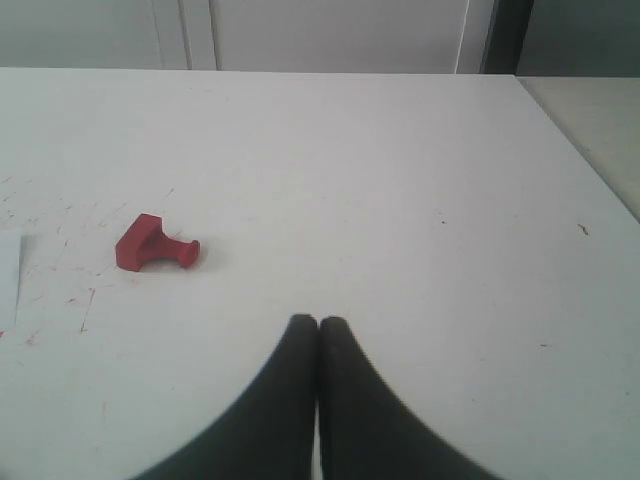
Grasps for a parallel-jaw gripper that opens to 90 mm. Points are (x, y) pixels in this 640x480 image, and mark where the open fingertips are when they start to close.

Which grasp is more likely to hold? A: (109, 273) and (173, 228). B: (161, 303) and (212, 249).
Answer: A

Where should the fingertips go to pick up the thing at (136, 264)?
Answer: [[133, 279], [169, 224]]

